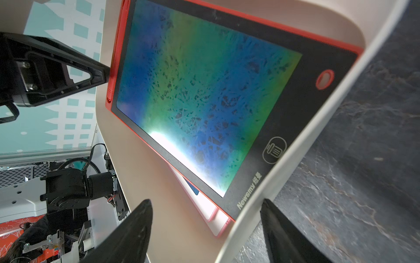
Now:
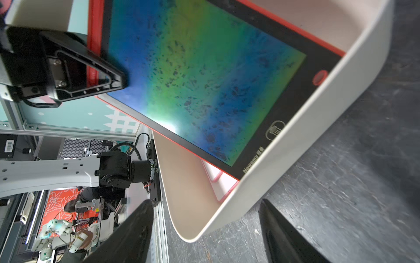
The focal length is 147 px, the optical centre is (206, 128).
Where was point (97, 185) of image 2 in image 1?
[44, 211]
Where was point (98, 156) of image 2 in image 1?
[42, 178]
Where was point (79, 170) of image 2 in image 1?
[17, 198]
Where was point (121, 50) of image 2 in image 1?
moved
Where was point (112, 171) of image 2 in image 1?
[64, 192]
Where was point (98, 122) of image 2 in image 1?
[38, 141]
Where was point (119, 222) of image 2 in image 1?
[86, 249]
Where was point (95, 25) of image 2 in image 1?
moved
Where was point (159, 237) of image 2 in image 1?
hidden
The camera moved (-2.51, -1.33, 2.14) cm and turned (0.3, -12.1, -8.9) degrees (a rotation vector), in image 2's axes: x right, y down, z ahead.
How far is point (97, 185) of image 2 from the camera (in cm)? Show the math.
Match in image 1: (44, 211)
Lens distortion: small, but non-square pixels can throw off triangulation
Estimated depth ≈ 36.9 cm
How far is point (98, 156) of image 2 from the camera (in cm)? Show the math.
Match in image 1: (42, 178)
Lens distortion: small
Corrected for the turn = (42, 178) rotated by (-0.3, 12.1, 8.9) degrees = (94, 151)
Disparity in y = 151 - 156 = -5 px, too small to triangulate
Estimated depth ≈ 41.2 cm
